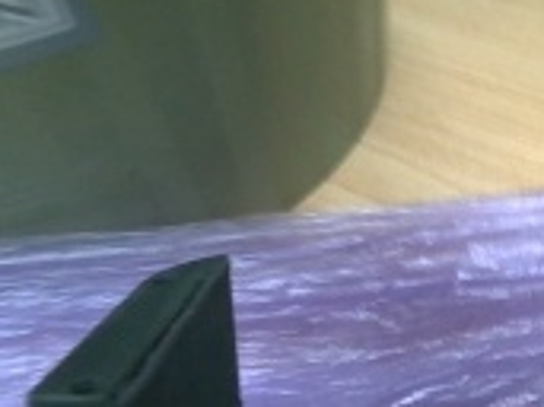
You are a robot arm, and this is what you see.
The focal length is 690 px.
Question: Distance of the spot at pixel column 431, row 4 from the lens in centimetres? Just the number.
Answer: 21.7

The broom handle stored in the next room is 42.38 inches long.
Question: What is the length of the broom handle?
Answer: The broom handle is 42.38 inches long.

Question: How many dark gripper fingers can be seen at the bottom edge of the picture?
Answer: Just one

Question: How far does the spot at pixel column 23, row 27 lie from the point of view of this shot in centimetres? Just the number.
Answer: 11.2

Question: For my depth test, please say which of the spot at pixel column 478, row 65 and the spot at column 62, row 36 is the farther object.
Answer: spot at pixel column 478, row 65

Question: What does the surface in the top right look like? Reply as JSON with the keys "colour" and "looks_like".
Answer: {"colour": "light tan", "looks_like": "wood"}

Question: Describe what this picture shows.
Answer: A blurry close-up shows a shiny purple item in front of a large green object with a curved edge, with a pale wood-like surface behind and a dark gripper finger at the bottom.

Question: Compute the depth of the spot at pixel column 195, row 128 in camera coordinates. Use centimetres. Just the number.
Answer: 14.2

